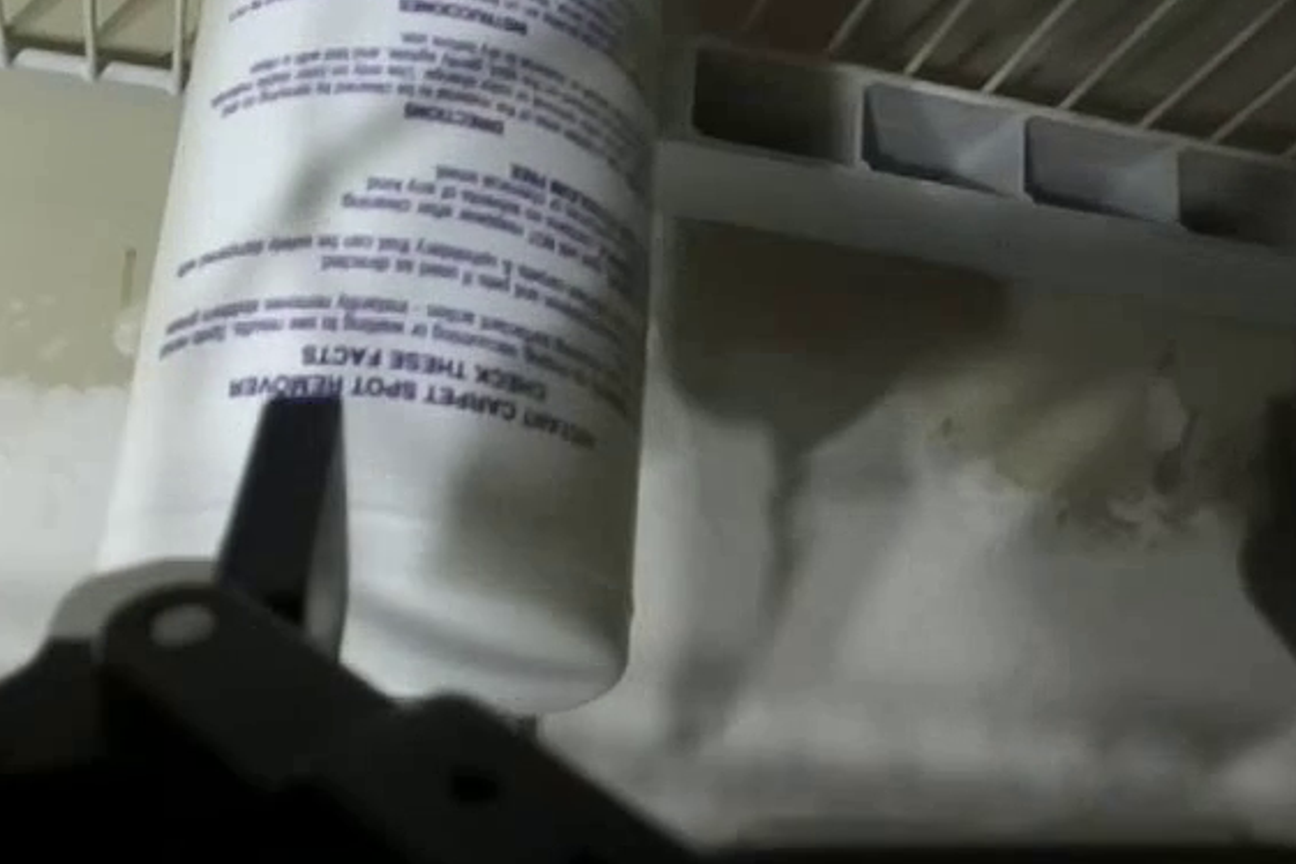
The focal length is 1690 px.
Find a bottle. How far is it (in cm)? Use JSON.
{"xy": [442, 51], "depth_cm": 25.7}
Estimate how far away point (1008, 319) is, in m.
0.560
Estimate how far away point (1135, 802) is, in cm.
49.9
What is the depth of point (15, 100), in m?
0.532
